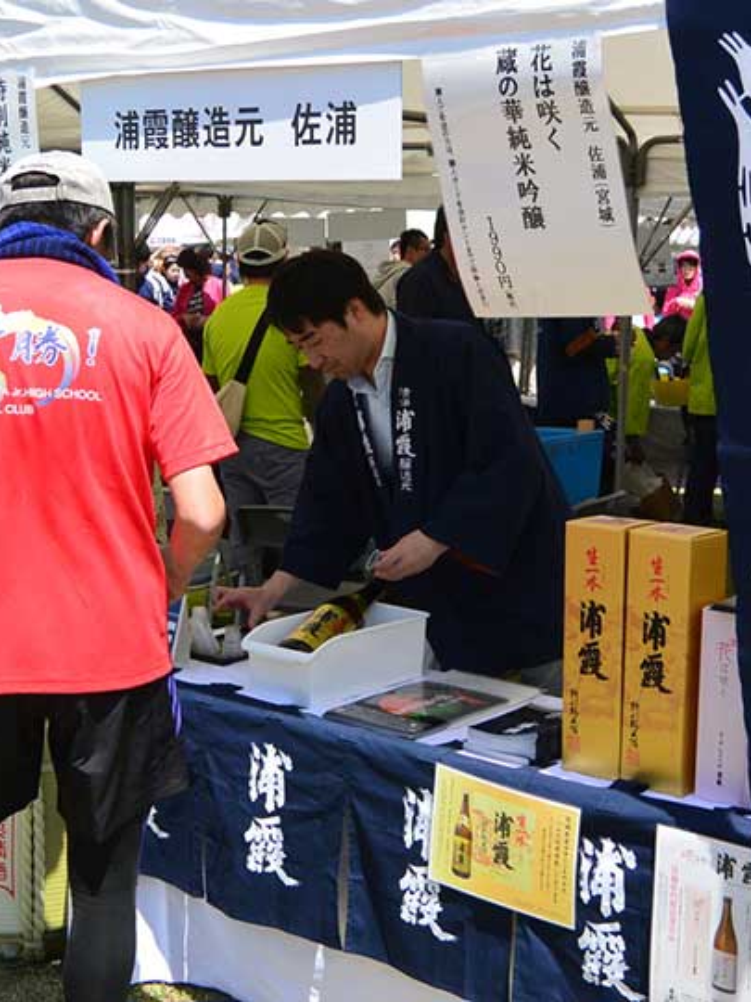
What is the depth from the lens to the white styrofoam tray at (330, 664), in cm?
260.4
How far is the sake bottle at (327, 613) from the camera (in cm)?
268.8
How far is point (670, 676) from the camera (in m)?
2.035
